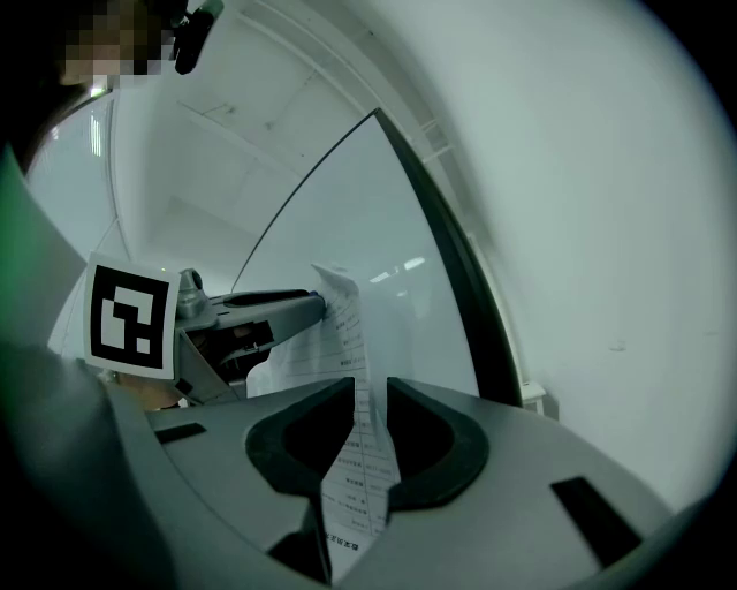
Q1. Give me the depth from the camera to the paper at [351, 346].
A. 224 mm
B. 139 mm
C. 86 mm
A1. B

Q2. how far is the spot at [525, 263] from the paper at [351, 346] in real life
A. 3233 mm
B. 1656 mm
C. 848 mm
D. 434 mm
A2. B

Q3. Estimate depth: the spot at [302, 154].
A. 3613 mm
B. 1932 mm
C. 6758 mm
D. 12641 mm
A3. B

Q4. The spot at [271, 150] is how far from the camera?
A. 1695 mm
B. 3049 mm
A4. A

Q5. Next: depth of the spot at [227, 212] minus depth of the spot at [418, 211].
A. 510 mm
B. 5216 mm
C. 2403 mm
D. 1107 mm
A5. C

